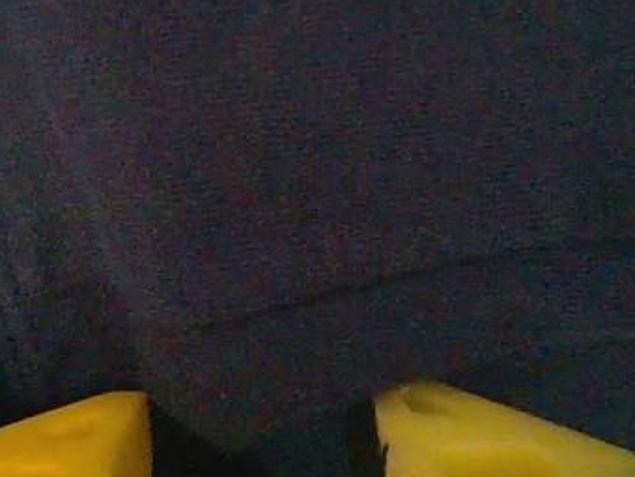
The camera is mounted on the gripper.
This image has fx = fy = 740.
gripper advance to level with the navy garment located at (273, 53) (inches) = 0.4
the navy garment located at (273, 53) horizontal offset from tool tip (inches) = right by 0.1
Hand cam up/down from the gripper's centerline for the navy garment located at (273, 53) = up
